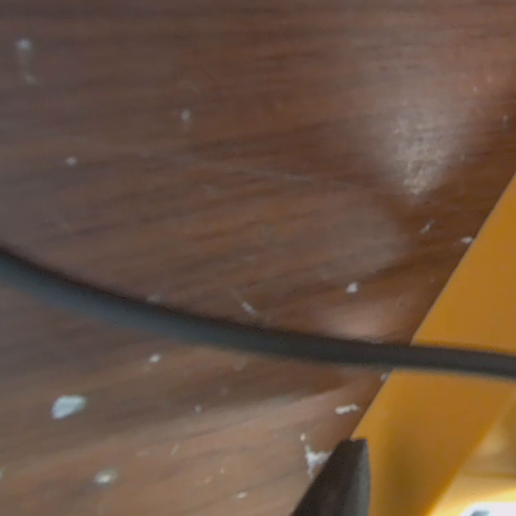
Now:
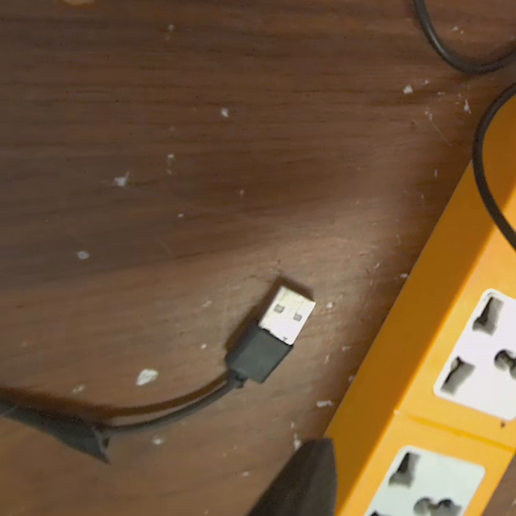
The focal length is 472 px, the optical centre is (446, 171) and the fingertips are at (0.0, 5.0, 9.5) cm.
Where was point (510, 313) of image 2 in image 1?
out of view
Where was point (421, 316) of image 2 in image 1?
[508, 318]
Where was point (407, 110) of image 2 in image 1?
out of view
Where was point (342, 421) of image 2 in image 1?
[374, 425]
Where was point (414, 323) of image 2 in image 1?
[494, 326]
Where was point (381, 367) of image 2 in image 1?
[434, 380]
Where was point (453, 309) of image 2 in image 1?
out of view
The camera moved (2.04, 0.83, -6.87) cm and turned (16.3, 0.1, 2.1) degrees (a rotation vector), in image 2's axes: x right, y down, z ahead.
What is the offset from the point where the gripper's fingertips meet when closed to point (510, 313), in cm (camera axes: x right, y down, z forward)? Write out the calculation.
Same point in image 1: out of view, so can't triangulate
Depth ≈ 14.9 cm
Right of the camera ≈ 2.0 cm
Down from the camera ≈ 4.2 cm
From the fingertips = (right, down, depth) − fingertips = (2.0, 4.2, 14.9) − (0.0, 5.0, 9.5) = (2.0, -0.8, 5.4) cm
Between the fingers? no
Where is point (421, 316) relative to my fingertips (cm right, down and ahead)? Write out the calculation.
Same point in image 1: (508, 318)
Lens distortion: small
With the camera's turn undone = (508, 318) rotated by (-16.3, -0.1, -2.1) degrees = (525, 482)
Shift in y = 482 − 316 = 166 px
Pixels from centre = 482 − 171 = 311 px
Depth = (focal length × move down − pixels from centre × move ahead) / shift = (472 × 0.83 − 311 × (-6.87)) / 166 = (391.76 − (-2136.57)) / 166 = 2528.33 / 166 = 15.2 cm
Right of the camera ≈ -0.8 cm
Down from the camera ≈ 4.3 cm
From the fingertips = (right, down, depth) − fingertips = (-0.8, 4.3, 15.2) − (0.0, 5.0, 9.5) = (-0.8, -0.7, 5.7) cm
Between the fingers? no
